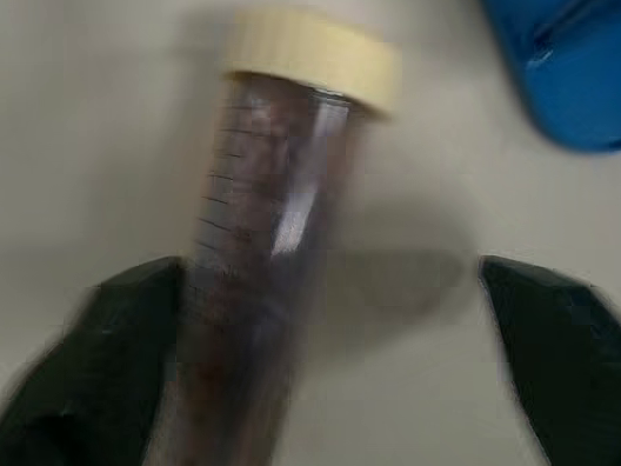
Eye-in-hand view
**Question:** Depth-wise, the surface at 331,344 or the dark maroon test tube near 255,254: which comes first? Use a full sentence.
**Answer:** Comparing the surface at 331,344 and the dark maroon test tube near 255,254, the smaller distance from the camera belongs to the dark maroon test tube near 255,254.

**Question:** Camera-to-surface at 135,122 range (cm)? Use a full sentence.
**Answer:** Looking through the camera, the surface at 135,122 is about 10.5 cm away.

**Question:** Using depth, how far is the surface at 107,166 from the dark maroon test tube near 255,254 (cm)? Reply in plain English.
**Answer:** Straight-line distance, the surface at 107,166 to the dark maroon test tube near 255,254: 4.7 cm.

